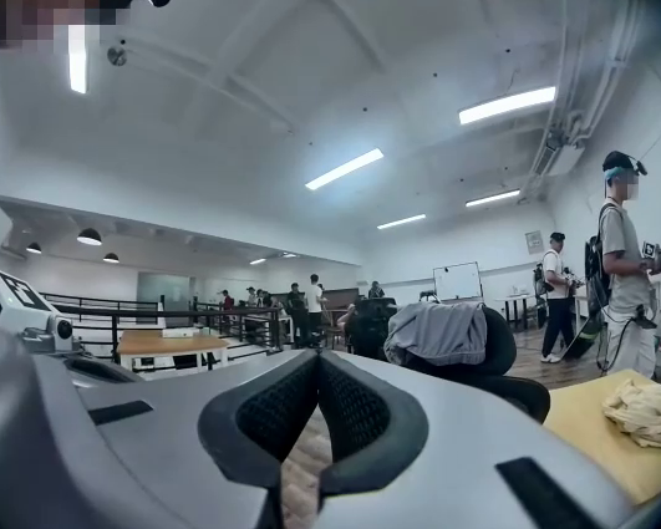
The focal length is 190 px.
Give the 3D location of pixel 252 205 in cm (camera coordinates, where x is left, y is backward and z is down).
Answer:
(170.7, -379.2, -128.5)

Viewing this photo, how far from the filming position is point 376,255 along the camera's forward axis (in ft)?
19.886

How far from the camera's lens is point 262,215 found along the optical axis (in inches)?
156.91

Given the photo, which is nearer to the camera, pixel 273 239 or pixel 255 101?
pixel 255 101

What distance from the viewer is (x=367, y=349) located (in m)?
1.547

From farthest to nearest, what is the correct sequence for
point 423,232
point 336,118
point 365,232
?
point 365,232, point 423,232, point 336,118

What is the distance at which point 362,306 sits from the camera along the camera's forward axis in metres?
1.636

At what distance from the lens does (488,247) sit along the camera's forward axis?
13.359ft

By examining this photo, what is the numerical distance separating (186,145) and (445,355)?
4.204m

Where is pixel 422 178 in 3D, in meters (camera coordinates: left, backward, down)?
(-2.122, -3.861, -1.947)

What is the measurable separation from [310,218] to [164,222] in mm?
3468

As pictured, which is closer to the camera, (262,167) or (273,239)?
(262,167)

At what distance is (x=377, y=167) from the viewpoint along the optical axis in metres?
3.605

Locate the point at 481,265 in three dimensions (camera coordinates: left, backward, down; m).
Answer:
(-3.914, -4.197, 0.043)

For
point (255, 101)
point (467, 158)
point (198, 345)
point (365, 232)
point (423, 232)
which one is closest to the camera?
point (198, 345)

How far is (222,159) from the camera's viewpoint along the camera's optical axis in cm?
304.9

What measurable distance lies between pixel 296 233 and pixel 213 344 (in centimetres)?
346.3

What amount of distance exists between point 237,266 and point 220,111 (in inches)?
173.62

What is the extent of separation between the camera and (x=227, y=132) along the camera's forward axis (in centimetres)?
248.2

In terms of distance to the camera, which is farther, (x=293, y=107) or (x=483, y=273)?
(x=483, y=273)

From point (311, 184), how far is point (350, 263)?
11.651 feet

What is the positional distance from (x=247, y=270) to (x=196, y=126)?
4275mm

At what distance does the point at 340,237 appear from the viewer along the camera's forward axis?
19.247ft
